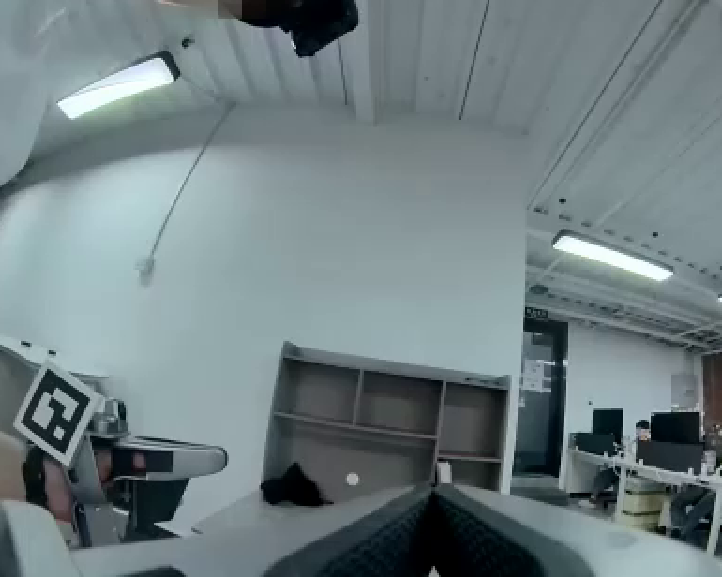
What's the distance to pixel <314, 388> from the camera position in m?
about 1.122 m
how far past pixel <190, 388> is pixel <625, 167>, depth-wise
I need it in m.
about 0.247 m
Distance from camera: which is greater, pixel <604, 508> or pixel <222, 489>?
pixel <604, 508>
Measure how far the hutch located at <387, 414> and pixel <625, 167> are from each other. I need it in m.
about 2.279 m
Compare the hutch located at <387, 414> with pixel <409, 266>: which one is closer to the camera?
the hutch located at <387, 414>
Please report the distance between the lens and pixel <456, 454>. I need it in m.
about 0.867 m
